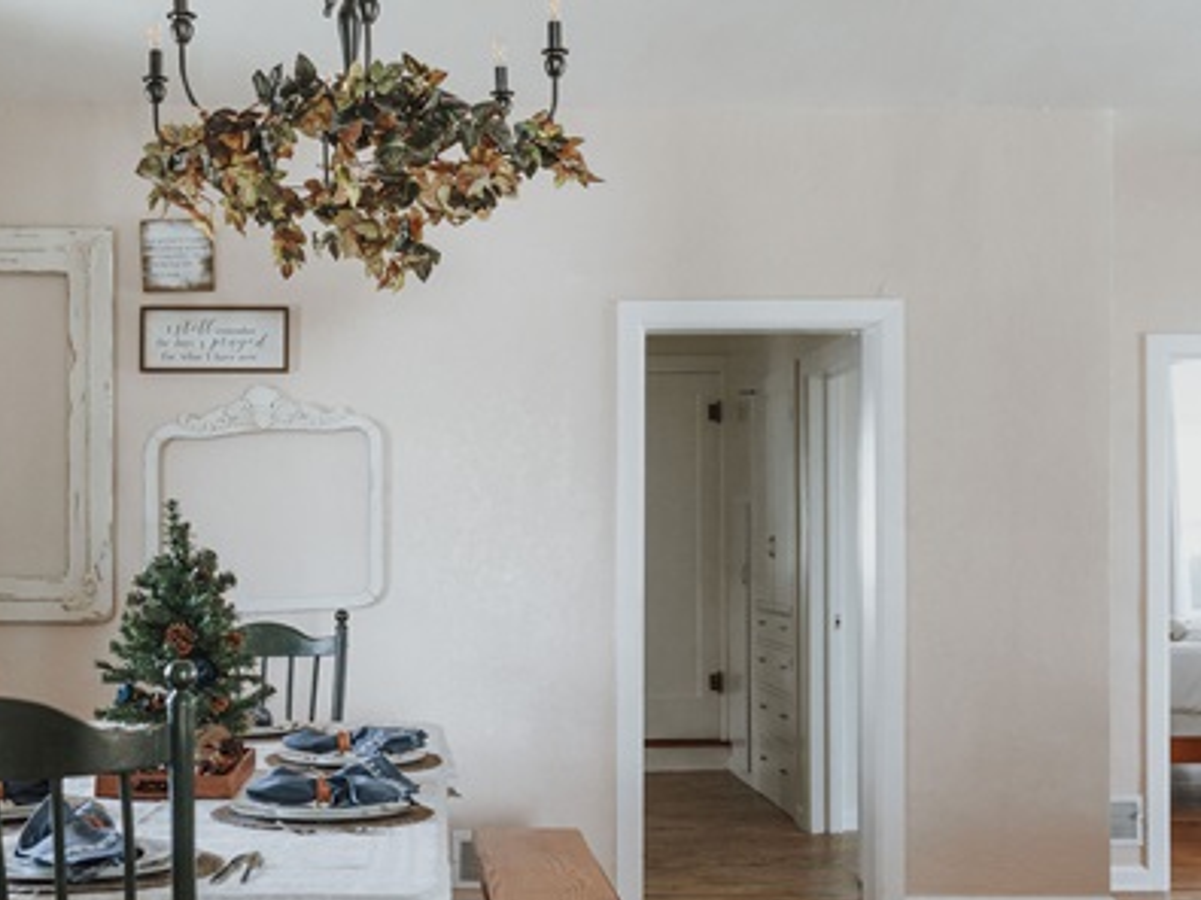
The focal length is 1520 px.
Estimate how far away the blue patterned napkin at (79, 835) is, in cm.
202.1
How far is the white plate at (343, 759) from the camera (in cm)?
309.6
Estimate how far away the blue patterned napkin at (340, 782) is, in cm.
249.6
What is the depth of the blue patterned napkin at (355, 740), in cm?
331.2
